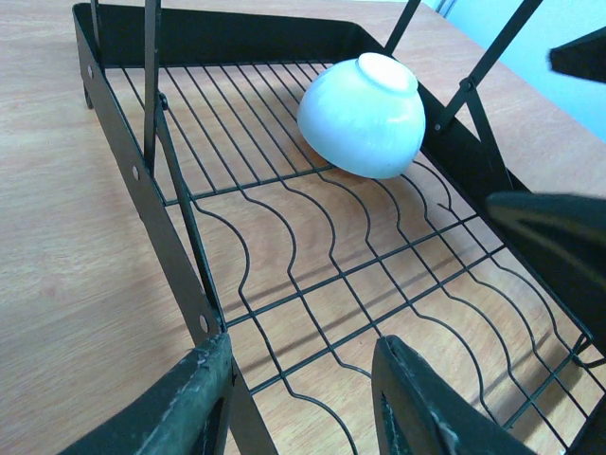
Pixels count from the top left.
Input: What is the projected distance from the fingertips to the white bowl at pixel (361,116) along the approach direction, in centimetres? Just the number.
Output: 22.7
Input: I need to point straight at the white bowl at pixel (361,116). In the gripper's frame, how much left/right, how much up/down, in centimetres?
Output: right by 4.4, then up by 2.2
